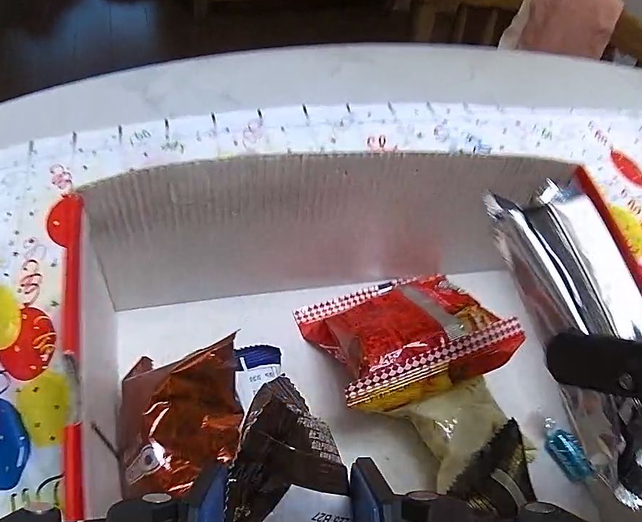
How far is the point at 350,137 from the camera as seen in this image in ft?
1.430

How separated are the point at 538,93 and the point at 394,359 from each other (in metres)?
0.407

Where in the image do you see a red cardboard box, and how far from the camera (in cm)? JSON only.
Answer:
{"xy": [295, 210], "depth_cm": 28.4}

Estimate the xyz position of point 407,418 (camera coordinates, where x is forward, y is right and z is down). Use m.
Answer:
(0.277, 0.047, 0.083)

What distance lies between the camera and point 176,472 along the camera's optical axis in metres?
0.203

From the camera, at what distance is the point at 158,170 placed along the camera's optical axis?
0.245 m

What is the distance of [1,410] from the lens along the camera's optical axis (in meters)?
0.261

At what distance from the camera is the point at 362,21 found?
6.292 ft

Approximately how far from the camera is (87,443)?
0.180m

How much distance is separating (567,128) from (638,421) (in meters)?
0.415

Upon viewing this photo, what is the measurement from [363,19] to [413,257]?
6.076ft

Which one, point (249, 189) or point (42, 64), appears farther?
point (42, 64)

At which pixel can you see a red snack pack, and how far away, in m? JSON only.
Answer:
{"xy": [410, 333], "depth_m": 0.262}

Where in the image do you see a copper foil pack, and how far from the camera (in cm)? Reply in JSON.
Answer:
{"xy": [180, 419], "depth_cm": 21.5}

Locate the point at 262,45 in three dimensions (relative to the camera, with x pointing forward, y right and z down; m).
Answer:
(1.763, -0.193, -0.756)

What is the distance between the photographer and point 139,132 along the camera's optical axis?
41.4 centimetres

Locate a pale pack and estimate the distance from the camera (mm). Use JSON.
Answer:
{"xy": [461, 426], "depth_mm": 253}

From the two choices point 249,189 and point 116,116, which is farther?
point 116,116

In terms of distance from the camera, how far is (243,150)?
41.1 centimetres

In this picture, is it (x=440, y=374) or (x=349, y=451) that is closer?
(x=440, y=374)

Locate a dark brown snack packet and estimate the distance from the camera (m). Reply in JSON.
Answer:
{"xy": [288, 448], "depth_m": 0.147}

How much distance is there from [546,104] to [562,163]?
0.269m
